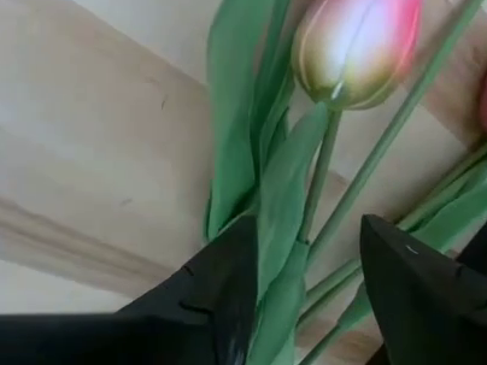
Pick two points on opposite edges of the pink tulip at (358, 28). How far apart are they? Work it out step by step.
Real size ≈ 3.2 cm
Opposite edges: (308, 10), (414, 48)
Size in pixels = √((414 − 308)² + (48 − 10)²) = 113 px
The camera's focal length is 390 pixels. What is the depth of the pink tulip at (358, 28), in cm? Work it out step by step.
Depth = focal length × real size ÷ size in pixels = 390 × 3.2 ÷ 113 = 11.0 cm
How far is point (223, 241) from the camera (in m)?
0.084
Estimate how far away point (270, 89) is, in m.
0.130
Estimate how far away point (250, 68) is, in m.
0.124
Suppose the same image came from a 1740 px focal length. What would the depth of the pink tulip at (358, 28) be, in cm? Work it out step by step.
Depth = focal length × real size ÷ size in pixels = 1740 × 3.2 ÷ 113 = 49.3 cm
